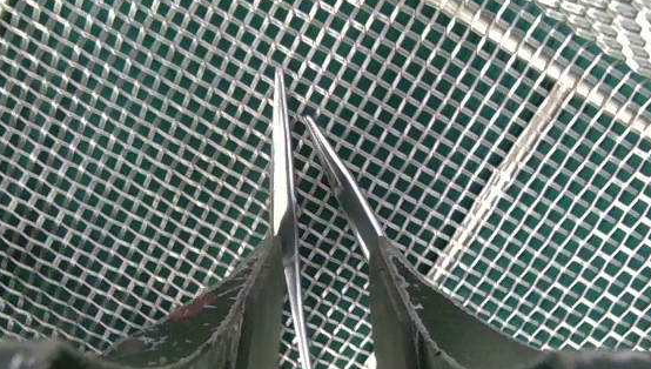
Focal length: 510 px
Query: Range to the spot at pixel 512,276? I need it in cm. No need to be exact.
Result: Close to 16 centimeters.
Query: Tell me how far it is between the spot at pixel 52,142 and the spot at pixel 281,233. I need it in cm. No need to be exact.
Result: Roughly 8 centimeters.
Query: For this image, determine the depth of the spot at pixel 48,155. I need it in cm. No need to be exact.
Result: Around 16 centimeters.
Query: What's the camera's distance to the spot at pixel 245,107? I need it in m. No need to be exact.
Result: 0.15 meters or so.
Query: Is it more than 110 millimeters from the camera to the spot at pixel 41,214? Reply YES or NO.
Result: YES.
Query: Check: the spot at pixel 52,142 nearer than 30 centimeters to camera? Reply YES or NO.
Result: YES.
